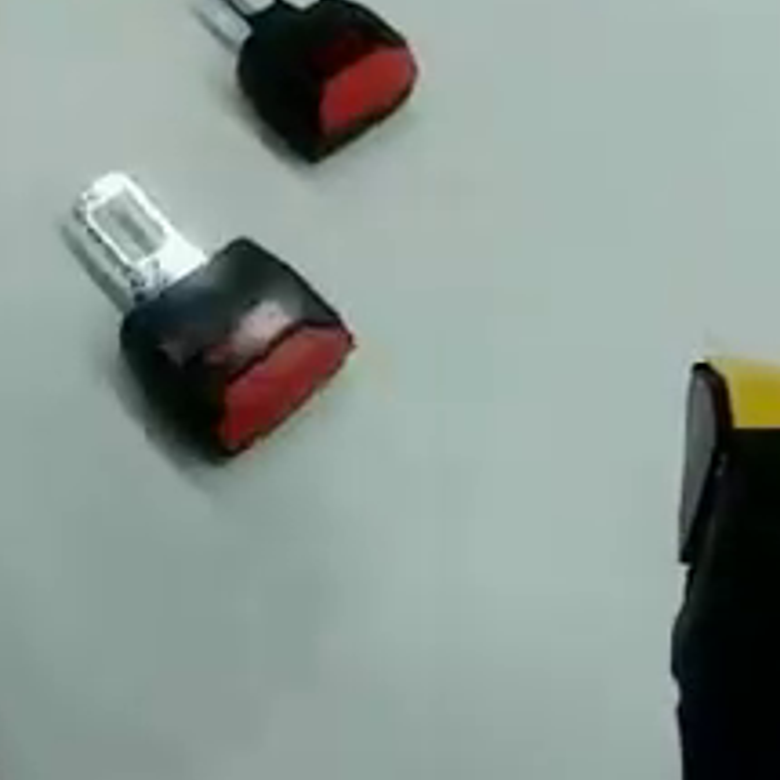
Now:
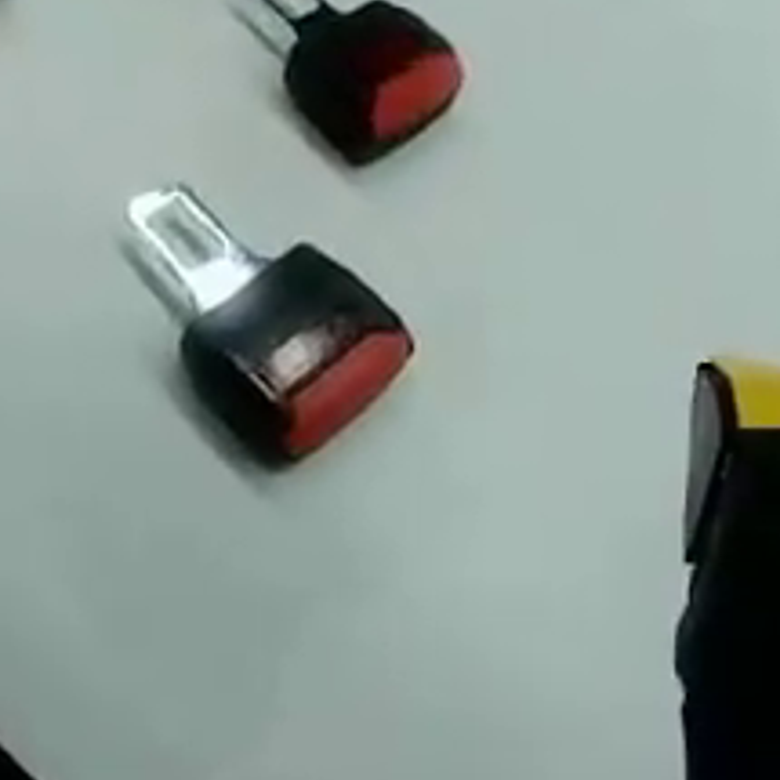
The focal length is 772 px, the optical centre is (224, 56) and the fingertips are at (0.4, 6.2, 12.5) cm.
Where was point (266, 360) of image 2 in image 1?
[203, 355]
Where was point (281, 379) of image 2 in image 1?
[217, 373]
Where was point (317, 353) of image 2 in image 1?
[253, 348]
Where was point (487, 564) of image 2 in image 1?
[435, 561]
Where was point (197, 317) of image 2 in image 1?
[137, 310]
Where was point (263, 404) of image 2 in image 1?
[199, 398]
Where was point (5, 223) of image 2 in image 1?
out of view
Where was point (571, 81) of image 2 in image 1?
[533, 73]
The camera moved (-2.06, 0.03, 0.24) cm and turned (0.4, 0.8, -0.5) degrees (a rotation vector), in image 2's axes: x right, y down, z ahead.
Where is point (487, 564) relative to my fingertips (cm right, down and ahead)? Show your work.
Match in image 1: (435, 561)
Lens distortion: too large to triangulate
Depth by eye ≈ 17.6 cm
Right of the camera ≈ 7.5 cm
Down from the camera ≈ 14.5 cm
Offset = (right, down, depth) − fingertips = (7.5, 14.5, 17.6) − (0.4, 6.2, 12.5) = (7.1, 8.3, 5.1) cm
If I closed now, would that point be between the fingertips? no
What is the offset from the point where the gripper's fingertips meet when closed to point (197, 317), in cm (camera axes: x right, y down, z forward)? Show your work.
Match in image 1: (137, 310)
Lens distortion: small
Corrected for the turn = (137, 310) rotated by (-0.4, -0.8, 0.5) degrees = (124, 316)
Disparity in x = 124 − 197 = -73 px
Pixels from centre = 124 − 224 = -100 px
Depth = (focal length × move right − pixels from centre × move ahead) / disparity = (772 × (-2.06) − (-100) × 0.24) / (-73) = (-1590.32 − (-24)) / (-73) = -1566.32 / (-73) = 21.5 cm
Right of the camera ≈ -0.8 cm
Down from the camera ≈ 7.6 cm
Offset = (right, down, depth) − fingertips = (-0.8, 7.6, 21.5) − (0.4, 6.2, 12.5) = (-1.2, 1.4, 9.0) cm
If I closed now, would that point be between the fingertips? no
